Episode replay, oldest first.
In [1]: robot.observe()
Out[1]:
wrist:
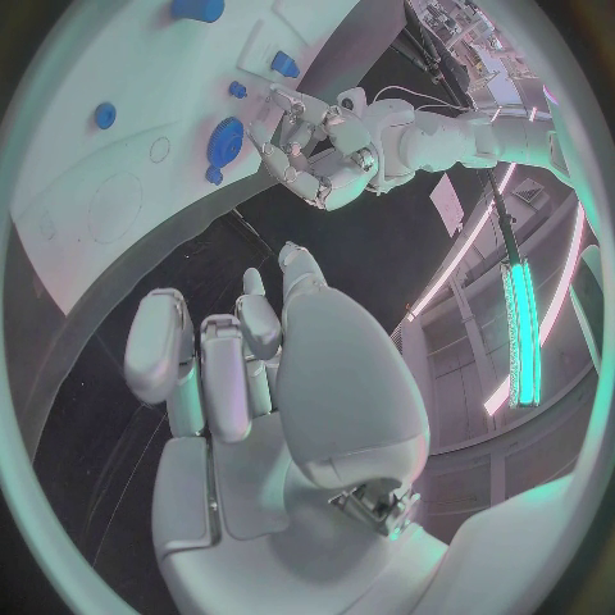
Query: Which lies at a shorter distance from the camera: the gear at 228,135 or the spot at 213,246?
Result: the gear at 228,135
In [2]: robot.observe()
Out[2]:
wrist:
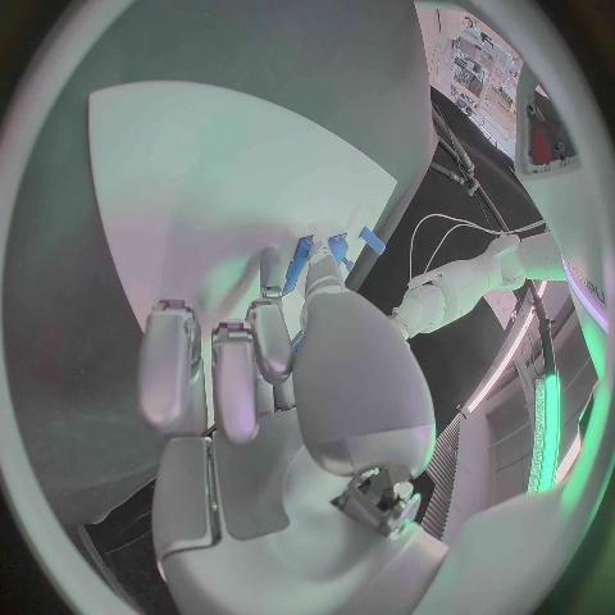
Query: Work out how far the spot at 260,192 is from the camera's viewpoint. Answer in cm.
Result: ~8.8 cm
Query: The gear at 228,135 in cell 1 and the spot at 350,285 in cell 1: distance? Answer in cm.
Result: ~99.6 cm
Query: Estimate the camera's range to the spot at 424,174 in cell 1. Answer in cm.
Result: ~78.9 cm
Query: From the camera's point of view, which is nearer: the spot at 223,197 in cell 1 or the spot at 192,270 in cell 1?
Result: the spot at 223,197 in cell 1
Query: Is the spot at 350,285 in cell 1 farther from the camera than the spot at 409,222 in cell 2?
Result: yes
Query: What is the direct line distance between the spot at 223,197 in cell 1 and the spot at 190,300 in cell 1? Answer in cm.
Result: ~49.3 cm
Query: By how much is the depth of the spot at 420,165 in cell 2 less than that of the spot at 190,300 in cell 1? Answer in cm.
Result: 29.2 cm
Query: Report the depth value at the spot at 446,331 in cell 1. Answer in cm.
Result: ~225.2 cm
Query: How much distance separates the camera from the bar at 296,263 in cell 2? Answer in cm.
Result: ~14.3 cm
